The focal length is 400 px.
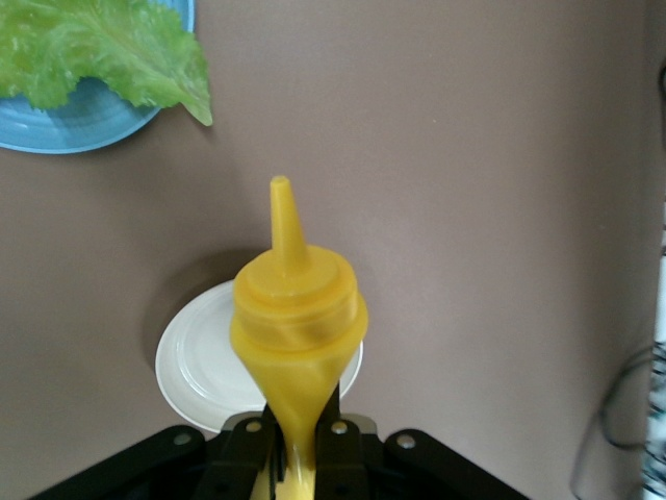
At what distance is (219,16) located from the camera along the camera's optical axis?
0.279 meters

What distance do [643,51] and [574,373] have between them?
1.465ft

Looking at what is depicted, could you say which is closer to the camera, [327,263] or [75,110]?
[327,263]

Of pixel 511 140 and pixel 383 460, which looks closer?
pixel 383 460

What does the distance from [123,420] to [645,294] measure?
690 millimetres

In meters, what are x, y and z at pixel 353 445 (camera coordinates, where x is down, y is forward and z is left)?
(0.053, 0.109, -0.005)

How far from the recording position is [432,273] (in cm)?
43.9

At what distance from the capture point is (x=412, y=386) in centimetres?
52.0

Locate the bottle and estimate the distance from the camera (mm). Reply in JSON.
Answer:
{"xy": [297, 345], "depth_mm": 110}

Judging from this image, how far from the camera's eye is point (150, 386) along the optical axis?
16.02 inches

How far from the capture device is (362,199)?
0.375 meters

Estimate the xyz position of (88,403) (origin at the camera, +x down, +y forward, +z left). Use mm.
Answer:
(151, 396, 245)

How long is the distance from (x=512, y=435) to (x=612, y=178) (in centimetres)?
42.8

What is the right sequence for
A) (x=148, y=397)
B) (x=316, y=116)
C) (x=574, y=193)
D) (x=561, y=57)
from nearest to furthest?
(x=316, y=116) < (x=561, y=57) < (x=148, y=397) < (x=574, y=193)

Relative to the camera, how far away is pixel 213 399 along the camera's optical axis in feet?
1.385

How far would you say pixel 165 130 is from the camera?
30.3 centimetres

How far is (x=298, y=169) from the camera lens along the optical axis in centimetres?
34.5

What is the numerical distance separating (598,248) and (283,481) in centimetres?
50.7
